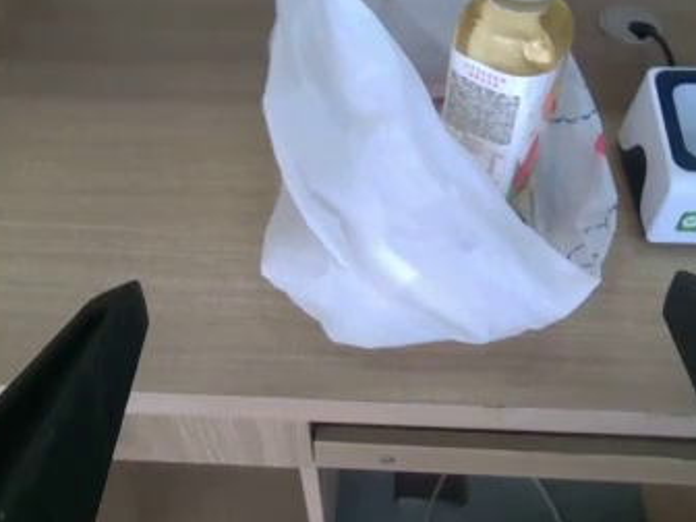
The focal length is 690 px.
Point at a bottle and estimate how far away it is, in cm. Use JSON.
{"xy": [516, 23], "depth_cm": 36.9}
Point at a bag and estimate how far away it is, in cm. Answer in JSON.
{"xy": [407, 257], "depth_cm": 38.6}
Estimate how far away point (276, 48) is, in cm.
44.3
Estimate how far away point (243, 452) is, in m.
0.526
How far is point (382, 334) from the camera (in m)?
0.399
